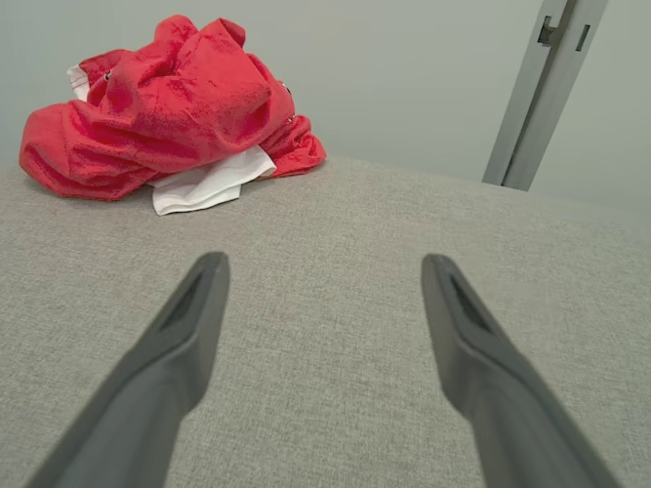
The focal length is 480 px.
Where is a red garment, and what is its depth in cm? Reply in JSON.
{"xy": [189, 101], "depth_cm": 31.6}
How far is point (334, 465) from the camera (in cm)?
20.1
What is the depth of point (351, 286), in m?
0.292
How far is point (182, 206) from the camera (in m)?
0.341
